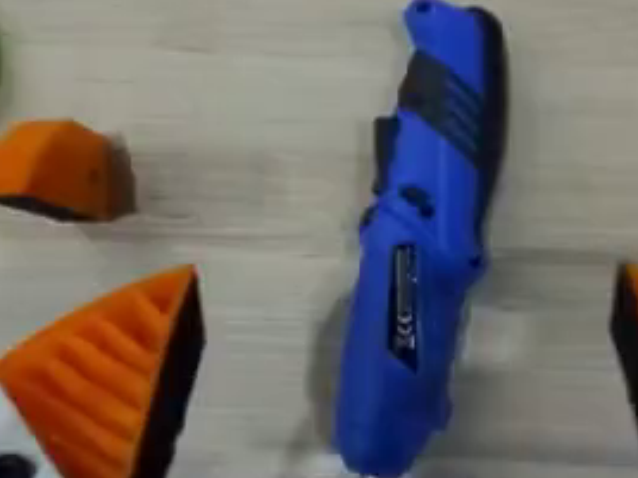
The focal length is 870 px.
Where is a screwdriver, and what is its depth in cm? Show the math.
Pixel: (424, 231)
Opposite edges: (360, 254), (482, 275)
Apparent size = sqrt((482 - 360)^2 + (275 - 254)^2) = 124 px
True size ≈ 5.1 cm
Distance from the camera = focal length * true size / apparent size = 870 * 5.1 / 124 = 35.8 cm
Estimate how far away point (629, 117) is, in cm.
39.5
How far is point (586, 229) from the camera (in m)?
0.392
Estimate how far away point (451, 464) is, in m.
0.386
